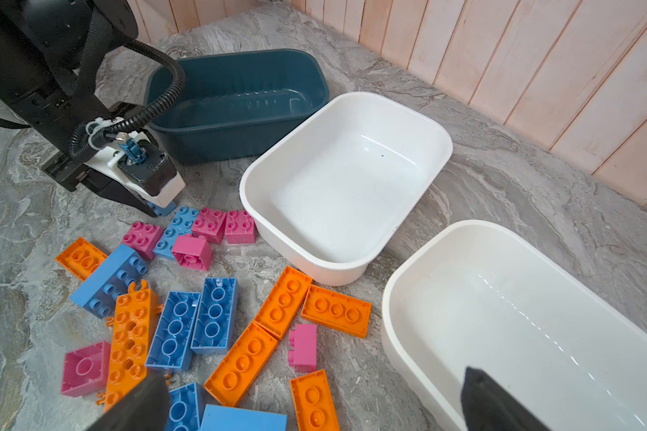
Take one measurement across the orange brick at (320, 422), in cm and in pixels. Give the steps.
Real size ≈ 3.2 cm
Opposite edges: (298, 428), (336, 418)
Apparent size = √((336 − 298)² + (428 − 418)²) = 39 px
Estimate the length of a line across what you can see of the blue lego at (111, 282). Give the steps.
Real size ≈ 3.4 cm
Opposite edges: (96, 269), (123, 293)
Apparent size = √((123 − 96)² + (293 − 269)²) = 36 px
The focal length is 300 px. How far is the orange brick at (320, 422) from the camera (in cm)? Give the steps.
Depth = focal length × real size ÷ apparent size = 300 × 3.2 ÷ 39 = 24.6 cm
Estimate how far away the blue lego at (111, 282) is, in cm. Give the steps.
Depth = focal length × real size ÷ apparent size = 300 × 3.4 ÷ 36 = 28.3 cm
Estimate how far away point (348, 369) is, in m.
0.277
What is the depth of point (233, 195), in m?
0.390
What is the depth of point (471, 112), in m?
0.497
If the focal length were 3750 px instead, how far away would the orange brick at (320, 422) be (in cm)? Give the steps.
Depth = focal length × real size ÷ apparent size = 3750 × 3.2 ÷ 39 = 307.7 cm
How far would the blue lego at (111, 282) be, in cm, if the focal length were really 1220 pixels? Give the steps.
Depth = focal length × real size ÷ apparent size = 1220 × 3.4 ÷ 36 = 115.2 cm
